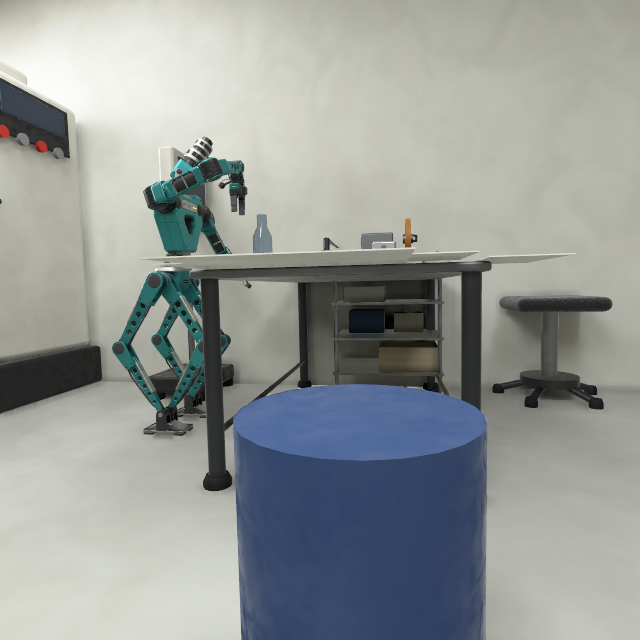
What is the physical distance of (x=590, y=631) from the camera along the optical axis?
0.84 m

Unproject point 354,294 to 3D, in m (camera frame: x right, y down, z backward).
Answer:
(0.200, -0.148, -2.488)

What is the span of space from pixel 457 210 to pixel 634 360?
1.44 m

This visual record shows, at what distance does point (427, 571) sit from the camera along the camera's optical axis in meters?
0.34

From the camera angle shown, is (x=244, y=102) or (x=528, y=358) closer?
(x=528, y=358)

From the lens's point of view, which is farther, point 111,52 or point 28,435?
point 111,52

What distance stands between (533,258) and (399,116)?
1968 millimetres

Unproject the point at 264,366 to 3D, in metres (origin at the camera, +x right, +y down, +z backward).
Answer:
(-0.397, 0.333, -3.076)

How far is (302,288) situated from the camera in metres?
2.91

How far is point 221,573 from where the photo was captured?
103.8 cm

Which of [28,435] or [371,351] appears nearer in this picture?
[28,435]

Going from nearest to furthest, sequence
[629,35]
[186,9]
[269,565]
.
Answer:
[269,565]
[629,35]
[186,9]

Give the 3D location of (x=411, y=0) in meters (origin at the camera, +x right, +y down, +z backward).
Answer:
(0.579, -2.022, -2.722)

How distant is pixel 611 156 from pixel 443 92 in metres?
1.09

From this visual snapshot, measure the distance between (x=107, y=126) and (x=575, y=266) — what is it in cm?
335.3

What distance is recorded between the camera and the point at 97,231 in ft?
10.54

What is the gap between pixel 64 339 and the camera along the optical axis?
2965 millimetres

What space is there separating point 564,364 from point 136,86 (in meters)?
3.48

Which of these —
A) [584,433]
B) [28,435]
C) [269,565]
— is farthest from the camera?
[28,435]

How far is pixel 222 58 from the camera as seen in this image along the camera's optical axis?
2.95 meters

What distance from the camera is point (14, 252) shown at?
2580 millimetres

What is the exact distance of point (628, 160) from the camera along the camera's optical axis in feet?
8.49

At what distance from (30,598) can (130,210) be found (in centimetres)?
271.7
